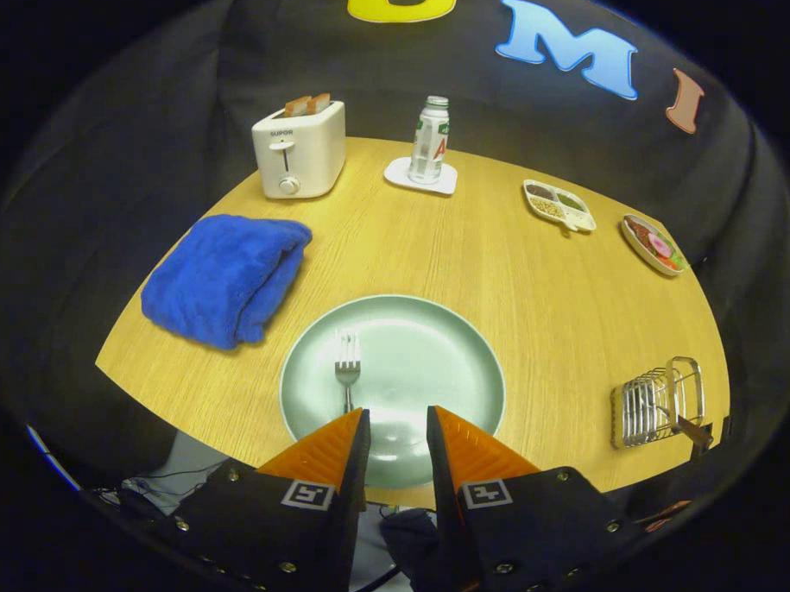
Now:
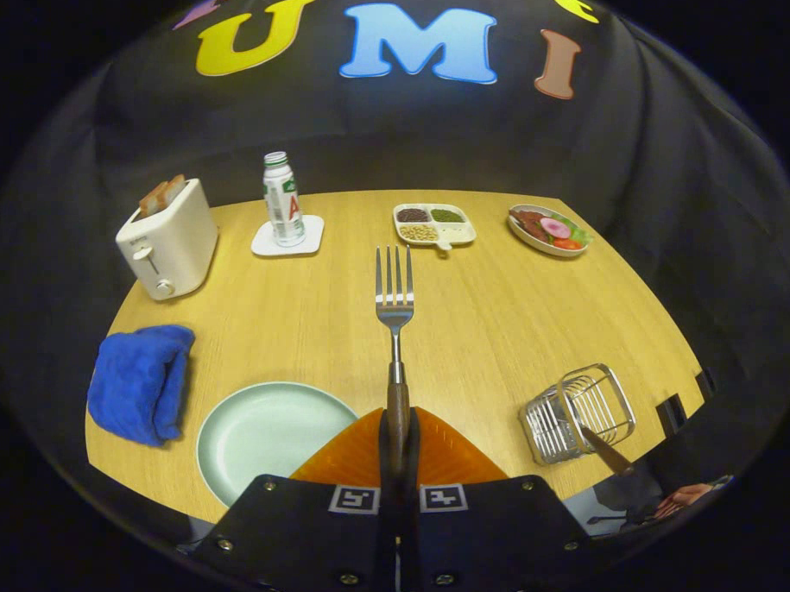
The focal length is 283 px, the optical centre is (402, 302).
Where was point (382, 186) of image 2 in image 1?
[511, 160]
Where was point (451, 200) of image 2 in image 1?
[573, 191]
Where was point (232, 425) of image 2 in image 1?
[343, 335]
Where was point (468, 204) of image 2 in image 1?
[588, 200]
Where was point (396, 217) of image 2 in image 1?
[526, 188]
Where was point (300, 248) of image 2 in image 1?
[435, 187]
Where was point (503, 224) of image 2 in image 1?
[616, 228]
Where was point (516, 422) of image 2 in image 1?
[608, 401]
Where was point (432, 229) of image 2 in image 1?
[558, 208]
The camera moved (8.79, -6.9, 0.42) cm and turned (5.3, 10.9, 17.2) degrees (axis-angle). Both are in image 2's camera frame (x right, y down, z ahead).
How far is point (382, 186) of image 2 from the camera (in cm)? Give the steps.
Same point in image 1: (511, 160)
Lens distortion: too large to triangulate
Depth ~ 66.1 cm
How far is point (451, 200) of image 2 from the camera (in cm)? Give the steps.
Same point in image 1: (573, 191)
Lens distortion: too large to triangulate
Depth ~ 66.8 cm
